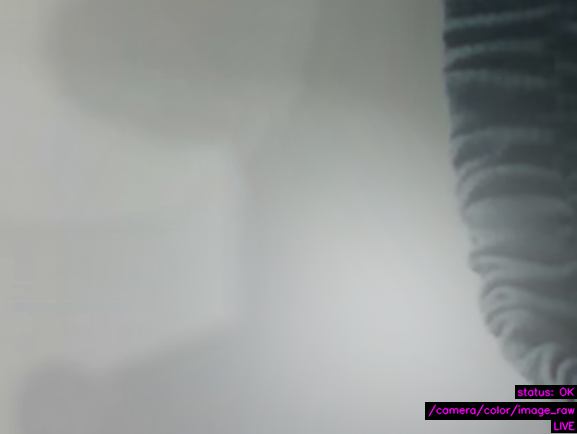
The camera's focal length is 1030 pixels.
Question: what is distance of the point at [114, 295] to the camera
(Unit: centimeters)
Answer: 20.1

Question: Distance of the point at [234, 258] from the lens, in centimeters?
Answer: 20.0

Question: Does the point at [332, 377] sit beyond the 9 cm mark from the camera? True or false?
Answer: true

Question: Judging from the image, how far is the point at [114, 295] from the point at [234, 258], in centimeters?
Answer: 2.4

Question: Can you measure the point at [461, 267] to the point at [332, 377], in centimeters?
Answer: 3.3

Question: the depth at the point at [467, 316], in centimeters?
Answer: 20.2

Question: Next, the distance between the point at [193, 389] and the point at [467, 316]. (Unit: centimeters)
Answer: 5.5

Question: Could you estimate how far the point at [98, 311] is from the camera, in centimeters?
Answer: 20.2

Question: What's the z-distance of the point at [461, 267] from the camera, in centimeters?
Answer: 20.1

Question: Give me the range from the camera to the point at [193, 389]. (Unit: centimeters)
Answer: 20.3

